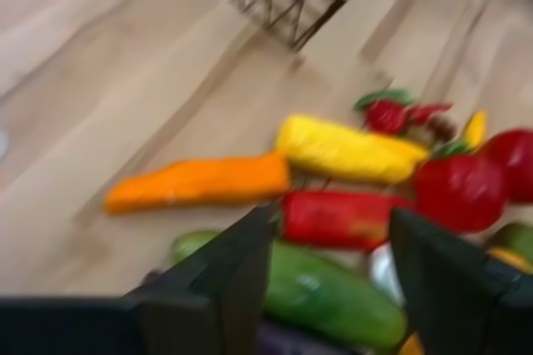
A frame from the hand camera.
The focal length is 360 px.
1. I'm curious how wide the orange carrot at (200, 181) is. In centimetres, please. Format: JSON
{"result_cm": 3.1}
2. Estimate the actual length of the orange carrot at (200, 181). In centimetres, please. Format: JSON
{"result_cm": 11.9}
